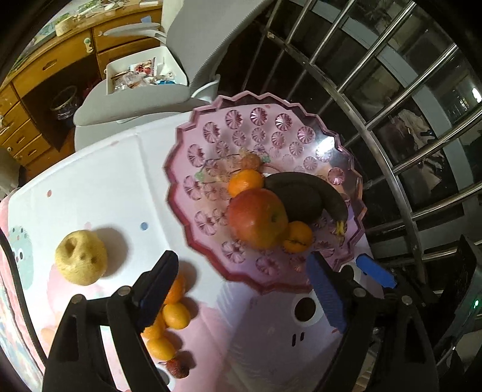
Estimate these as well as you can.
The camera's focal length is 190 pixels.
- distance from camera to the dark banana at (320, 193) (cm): 24.8
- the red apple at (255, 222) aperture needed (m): 0.063
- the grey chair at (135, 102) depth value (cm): 25.3
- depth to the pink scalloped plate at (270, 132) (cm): 28.4
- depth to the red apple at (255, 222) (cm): 18.1
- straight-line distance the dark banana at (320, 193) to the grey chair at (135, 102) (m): 0.342
